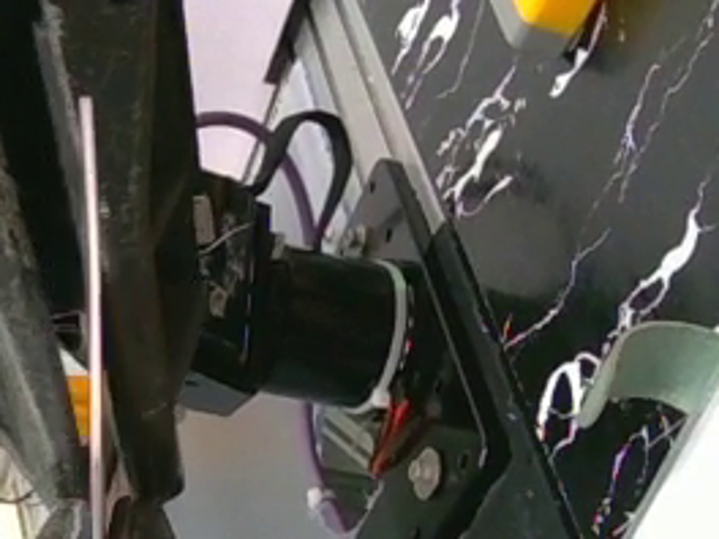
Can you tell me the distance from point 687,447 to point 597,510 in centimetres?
9.5

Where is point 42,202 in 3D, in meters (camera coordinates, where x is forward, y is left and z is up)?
(0.180, 0.050, 0.010)

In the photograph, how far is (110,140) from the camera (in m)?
0.170

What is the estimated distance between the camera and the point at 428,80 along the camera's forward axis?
1.795 feet

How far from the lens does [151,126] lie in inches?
6.91

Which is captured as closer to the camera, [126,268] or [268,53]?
[126,268]

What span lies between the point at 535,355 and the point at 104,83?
10.26 inches

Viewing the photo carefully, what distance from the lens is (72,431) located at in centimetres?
15.0

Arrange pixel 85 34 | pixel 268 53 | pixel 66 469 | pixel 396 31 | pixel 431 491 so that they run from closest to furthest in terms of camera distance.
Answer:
pixel 66 469, pixel 85 34, pixel 431 491, pixel 396 31, pixel 268 53

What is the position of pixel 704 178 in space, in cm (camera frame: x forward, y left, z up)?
(34.9, -9.3, 2.4)

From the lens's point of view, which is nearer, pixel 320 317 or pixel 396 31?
pixel 320 317

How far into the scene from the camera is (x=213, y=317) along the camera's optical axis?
439 mm

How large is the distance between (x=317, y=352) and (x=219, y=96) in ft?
1.178

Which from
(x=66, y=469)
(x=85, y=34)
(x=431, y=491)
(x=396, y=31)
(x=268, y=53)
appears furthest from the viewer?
(x=268, y=53)

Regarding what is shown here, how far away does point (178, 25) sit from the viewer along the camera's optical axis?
0.616 ft

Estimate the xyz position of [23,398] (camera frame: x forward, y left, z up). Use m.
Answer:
(0.155, 0.046, -0.017)

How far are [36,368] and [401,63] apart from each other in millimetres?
452

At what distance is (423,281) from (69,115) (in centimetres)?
32.6

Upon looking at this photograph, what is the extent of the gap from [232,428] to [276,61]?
9.29 inches

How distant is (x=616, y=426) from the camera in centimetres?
35.9

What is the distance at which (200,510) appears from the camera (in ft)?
2.444

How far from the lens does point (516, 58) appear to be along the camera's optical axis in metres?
0.471

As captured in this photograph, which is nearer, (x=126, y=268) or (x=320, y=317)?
(x=126, y=268)
